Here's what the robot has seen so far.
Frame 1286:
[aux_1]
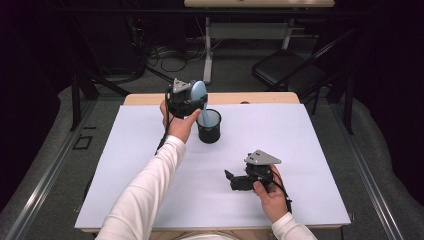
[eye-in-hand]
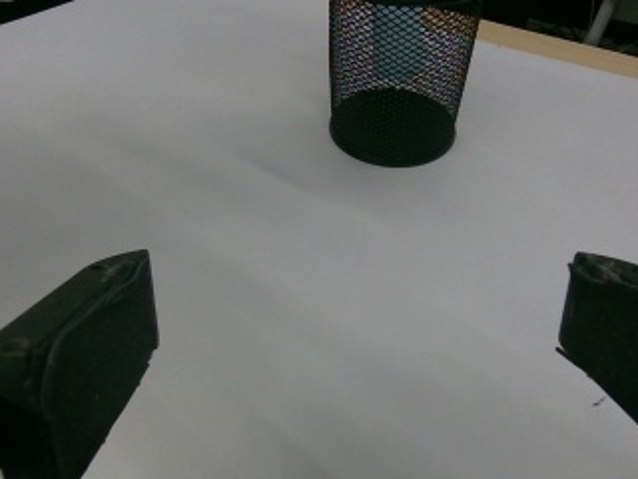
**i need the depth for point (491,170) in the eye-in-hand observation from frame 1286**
10.3 inches

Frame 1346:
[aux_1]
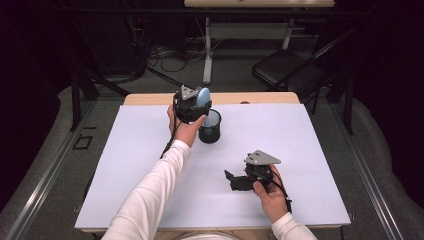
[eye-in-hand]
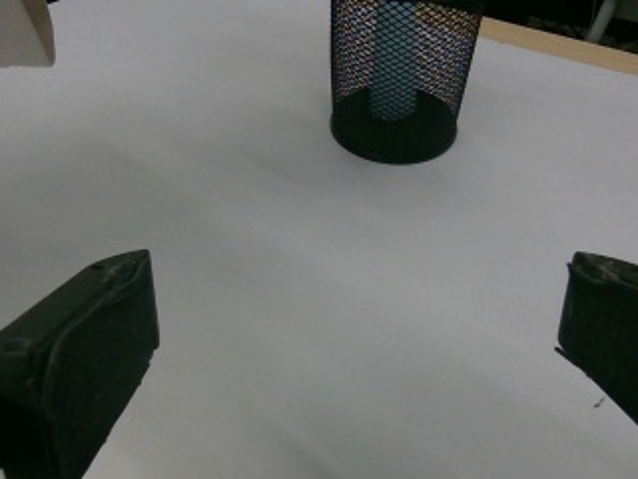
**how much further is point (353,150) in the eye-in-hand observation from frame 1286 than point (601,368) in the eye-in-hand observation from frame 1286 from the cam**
7.5 inches

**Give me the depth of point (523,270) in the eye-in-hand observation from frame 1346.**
8.2 inches

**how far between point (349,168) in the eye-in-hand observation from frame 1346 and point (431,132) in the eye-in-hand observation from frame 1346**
2.1 inches

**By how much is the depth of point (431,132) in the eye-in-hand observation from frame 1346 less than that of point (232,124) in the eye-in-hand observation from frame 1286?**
1.7 inches

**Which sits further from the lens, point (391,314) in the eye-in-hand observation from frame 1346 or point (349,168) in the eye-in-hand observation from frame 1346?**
Point (349,168) in the eye-in-hand observation from frame 1346

